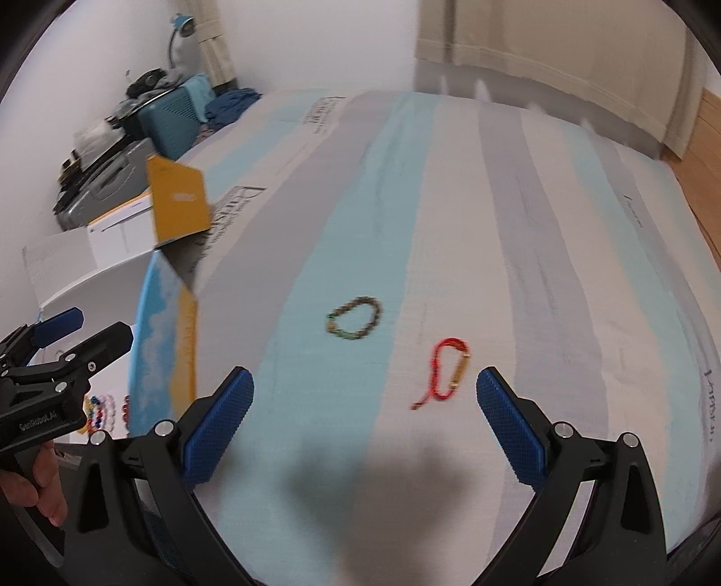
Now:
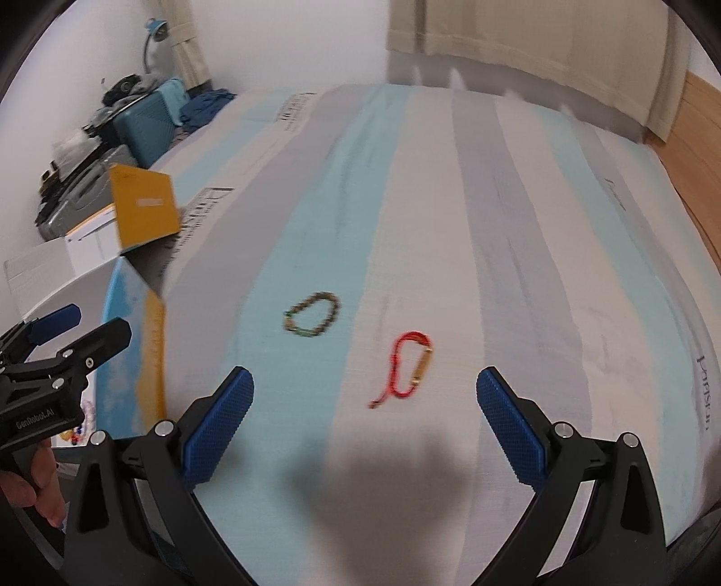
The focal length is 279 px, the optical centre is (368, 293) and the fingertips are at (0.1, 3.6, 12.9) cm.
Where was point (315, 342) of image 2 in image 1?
[358, 345]
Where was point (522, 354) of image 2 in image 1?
[549, 362]
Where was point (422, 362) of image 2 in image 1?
[460, 367]
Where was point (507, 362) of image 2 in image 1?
[534, 370]
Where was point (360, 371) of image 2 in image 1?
[403, 374]
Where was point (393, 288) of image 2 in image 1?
[431, 295]
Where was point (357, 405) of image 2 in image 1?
[400, 406]
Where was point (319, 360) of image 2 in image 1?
[362, 363]
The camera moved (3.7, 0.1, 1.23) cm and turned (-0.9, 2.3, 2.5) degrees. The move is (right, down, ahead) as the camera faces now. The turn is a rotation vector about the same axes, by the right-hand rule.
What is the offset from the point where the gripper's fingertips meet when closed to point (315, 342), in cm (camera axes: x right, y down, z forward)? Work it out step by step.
Match in image 1: (358, 345)
Lens distortion: small
Corrected for the turn = (358, 345) rotated by (0.9, -2.3, -2.5) degrees = (349, 341)
Shift in x = 349 − 315 = 34 px
Pixels from centre = 349 − 368 = -19 px
Depth = (focal length × move right − pixels from centre × move ahead) / shift = (279 × 3.7 − (-19) × 1.23) / 34 = (1032.3 − (-23.37)) / 34 = 1055.67 / 34 = 31.0 cm
Right of the camera = (x − centre x) × depth / focal length = (315 − 368) × 31.0 / 279 = -5.9 cm
Down from the camera = (y − centre y) × depth / focal length = (342 − 293) × 31.0 / 279 = 5.4 cm
Offset = (right, down, depth) − fingertips = (-5.9, 5.4, 31.0) − (0.1, 3.6, 12.9) = (-6.0, 1.8, 18.1) cm
Would closing now pinch that exact spot? no
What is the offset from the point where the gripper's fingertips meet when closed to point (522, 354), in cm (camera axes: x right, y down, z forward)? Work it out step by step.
Match in image 1: (549, 362)
Lens distortion: too large to triangulate
Estimated depth ≈ 27.8 cm
Right of the camera ≈ 17.6 cm
Down from the camera ≈ 6.9 cm
Offset = (right, down, depth) − fingertips = (17.6, 6.9, 27.8) − (0.1, 3.6, 12.9) = (17.5, 3.3, 14.9) cm
Would closing now pinch that exact spot? no
